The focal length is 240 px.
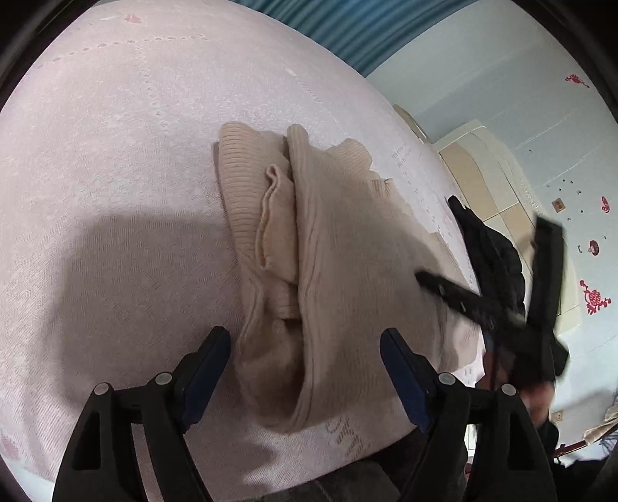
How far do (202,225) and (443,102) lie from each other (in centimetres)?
266.4

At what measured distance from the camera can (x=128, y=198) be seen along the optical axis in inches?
4.15

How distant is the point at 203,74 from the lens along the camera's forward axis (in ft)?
0.635

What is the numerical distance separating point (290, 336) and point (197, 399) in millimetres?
66

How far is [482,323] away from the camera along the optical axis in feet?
0.468

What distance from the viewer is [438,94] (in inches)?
63.82

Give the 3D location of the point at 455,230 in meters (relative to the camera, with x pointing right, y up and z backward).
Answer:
(0.493, 0.119, -0.663)

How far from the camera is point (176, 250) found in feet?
0.381

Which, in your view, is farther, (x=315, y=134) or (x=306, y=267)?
(x=315, y=134)

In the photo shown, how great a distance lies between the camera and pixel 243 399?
0.344ft

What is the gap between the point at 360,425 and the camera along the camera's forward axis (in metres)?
0.136

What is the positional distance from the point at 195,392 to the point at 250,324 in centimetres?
5.2

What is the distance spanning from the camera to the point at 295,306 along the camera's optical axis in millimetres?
130

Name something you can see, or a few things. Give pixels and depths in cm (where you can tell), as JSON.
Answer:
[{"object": "black jacket", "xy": [491, 247], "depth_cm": 58.9}, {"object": "beige ribbed knit sweater", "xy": [332, 239]}, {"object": "pink bedspread", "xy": [115, 155], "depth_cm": 10.6}, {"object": "cream cabinet", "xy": [482, 174], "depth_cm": 126.5}]

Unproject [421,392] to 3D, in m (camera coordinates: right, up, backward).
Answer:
(0.039, -0.042, -0.065)

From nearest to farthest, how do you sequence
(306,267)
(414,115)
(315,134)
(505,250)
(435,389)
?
(435,389) → (306,267) → (315,134) → (505,250) → (414,115)

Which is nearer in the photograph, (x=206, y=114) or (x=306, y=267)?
(x=306, y=267)

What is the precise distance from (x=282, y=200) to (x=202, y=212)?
51 millimetres
